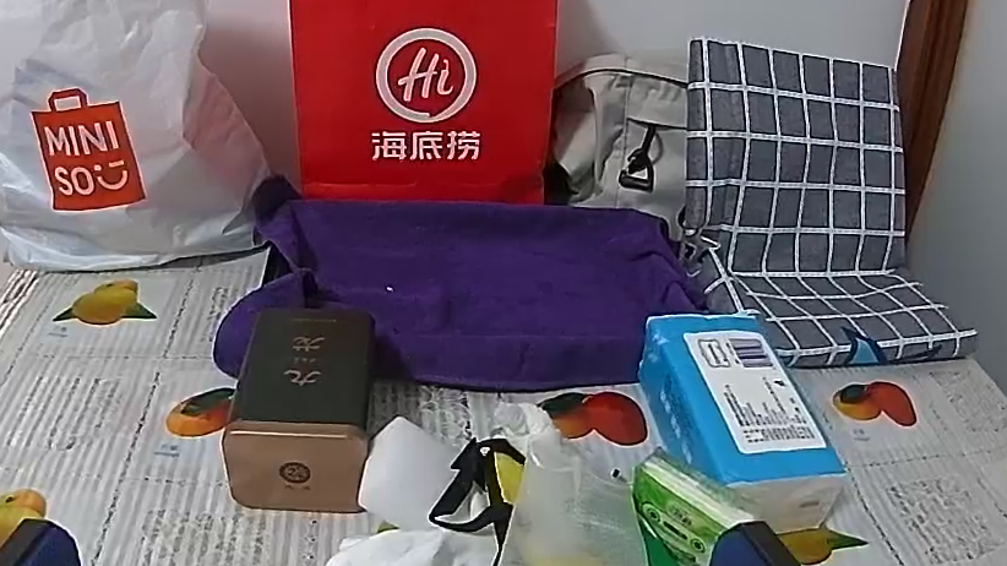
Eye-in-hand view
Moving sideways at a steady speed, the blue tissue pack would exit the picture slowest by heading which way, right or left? Left.
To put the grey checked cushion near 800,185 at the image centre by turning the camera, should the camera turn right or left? Right.
